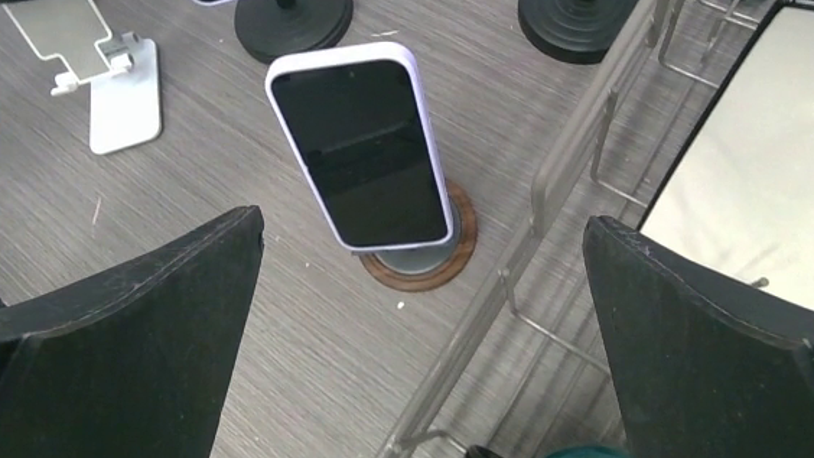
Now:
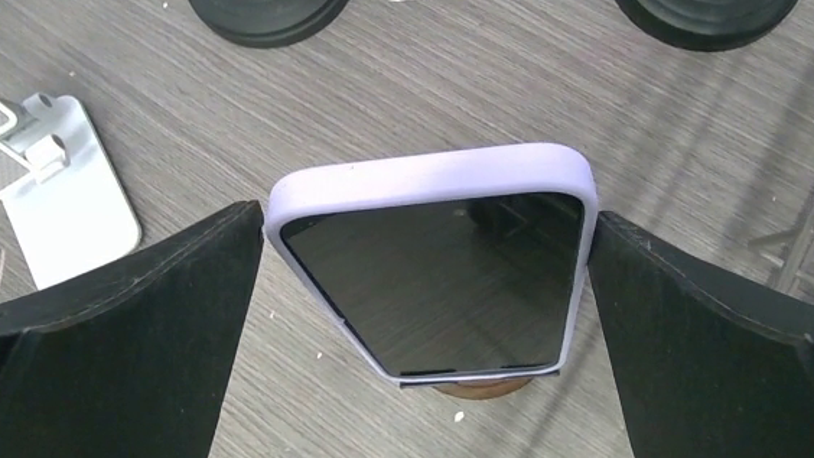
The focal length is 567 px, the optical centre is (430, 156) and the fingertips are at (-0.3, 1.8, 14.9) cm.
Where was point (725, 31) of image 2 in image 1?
[591, 48]
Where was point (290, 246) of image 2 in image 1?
[276, 100]
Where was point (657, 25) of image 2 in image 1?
[548, 46]
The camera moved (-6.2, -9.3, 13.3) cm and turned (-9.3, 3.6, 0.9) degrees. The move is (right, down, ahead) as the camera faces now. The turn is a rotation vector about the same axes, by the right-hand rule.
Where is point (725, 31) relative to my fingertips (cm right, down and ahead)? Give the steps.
Match in image 1: (591, 48)
Lens distortion: small
Corrected for the turn = (591, 48) rotated by (9.3, -3.6, -0.9) degrees = (557, -51)
Disparity in x = 557 - 725 = -168 px
Pixels from centre = 557 - 430 = 127 px
Depth = (focal length * move right - pixels from centre * move ahead) / disparity = (567 * (-6.2) - 127 * 13.3) / (-168) = (-3515.4 - 1689.1) / (-168) = -5204.5 / (-168) = 31.0 cm
Right of the camera: about 16.3 cm
Down from the camera: about -6.9 cm
From the fingertips = (right, down, depth) - fingertips = (16.3, -6.9, 31.0) - (-0.3, 1.8, 14.9) = (16.6, -8.7, 16.1) cm
Would the fingertips close on that exact spot? no
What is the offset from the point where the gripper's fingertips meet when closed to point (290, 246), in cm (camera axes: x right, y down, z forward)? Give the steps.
Match in image 1: (276, 100)
Lens distortion: small
Corrected for the turn = (276, 100) rotated by (9.3, -3.6, -0.9) degrees = (230, 5)
Disparity in y = 5 - 246 = -241 px
Pixels from centre = 5 - 156 = -151 px
Depth = (focal length * move down - pixels from centre * move ahead) / disparity = (567 * (-9.3) - (-151) * 13.3) / (-241) = (-5273.1 - (-2008.3)) / (-241) = -3264.8 / (-241) = 13.5 cm
Right of the camera = (x - centre x) * depth / focal length = (290 - 430) * 13.5 / 567 = -3.3 cm
Down from the camera = (y - centre y) * depth / focal length = (246 - 156) * 13.5 / 567 = 2.1 cm
From the fingertips = (right, down, depth) - fingertips = (-3.3, 2.1, 13.5) - (-0.3, 1.8, 14.9) = (-3.0, 0.3, -1.4) cm
Would the fingertips close on that exact spot? maybe
